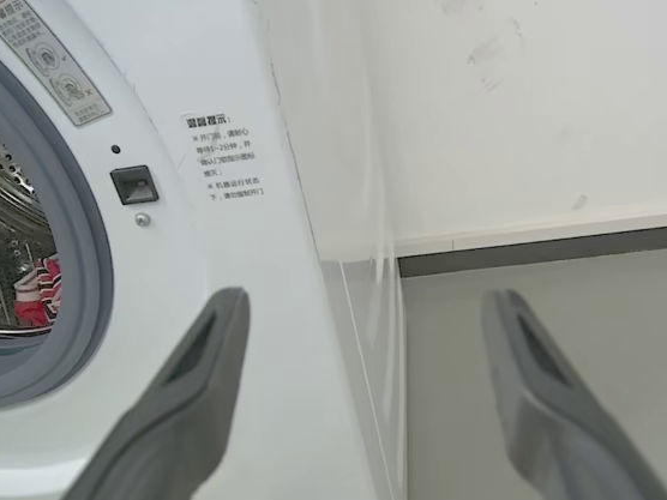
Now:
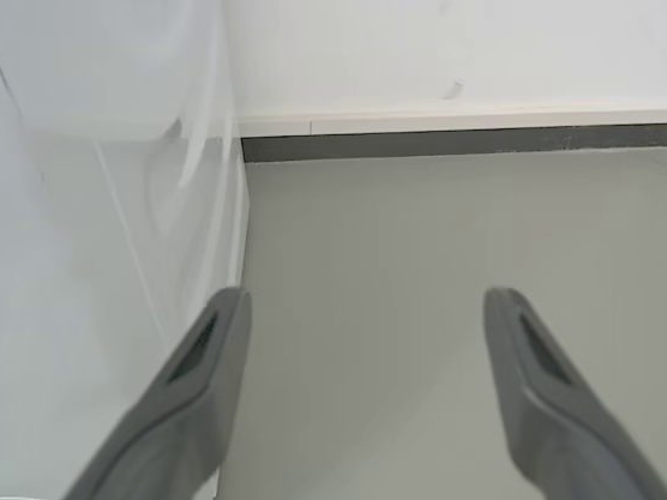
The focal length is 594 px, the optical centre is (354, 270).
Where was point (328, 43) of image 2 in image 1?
[465, 176]
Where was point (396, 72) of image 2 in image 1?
[526, 193]
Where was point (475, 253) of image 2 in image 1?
[617, 347]
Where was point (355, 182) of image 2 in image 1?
[497, 289]
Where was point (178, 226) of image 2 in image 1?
[376, 337]
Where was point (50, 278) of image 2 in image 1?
[326, 377]
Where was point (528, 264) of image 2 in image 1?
out of view
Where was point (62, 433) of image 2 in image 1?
[312, 493]
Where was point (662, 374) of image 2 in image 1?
out of view
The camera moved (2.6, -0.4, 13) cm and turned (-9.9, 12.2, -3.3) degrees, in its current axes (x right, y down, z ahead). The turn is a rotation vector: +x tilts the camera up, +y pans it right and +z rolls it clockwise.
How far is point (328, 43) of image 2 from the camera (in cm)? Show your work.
Same point in image 1: (465, 176)
Lens distortion: small
Corrected for the turn = (465, 176) rotated by (9.9, -12.2, 3.3) degrees = (347, 72)
Disparity in y = 72 − 43 = 29 px
Pixels from centre = 72 − 270 = -198 px
Depth = (focal length × move down − pixels from centre × move ahead) ÷ disparity = (594 × (-0.4) − (-198) × 13) ÷ 29 = (-237.6 − (-2574)) ÷ 29 = 2336.4 ÷ 29 = 80.6 cm
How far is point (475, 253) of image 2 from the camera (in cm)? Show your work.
Same point in image 1: (617, 347)
Lens distortion: small
Corrected for the turn = (617, 347) rotated by (9.9, -12.2, 3.3) degrees = (473, 252)
Disparity in x = 473 − 475 = -2 px, too small to triangulate
Depth by eye ≈ 75.9 cm
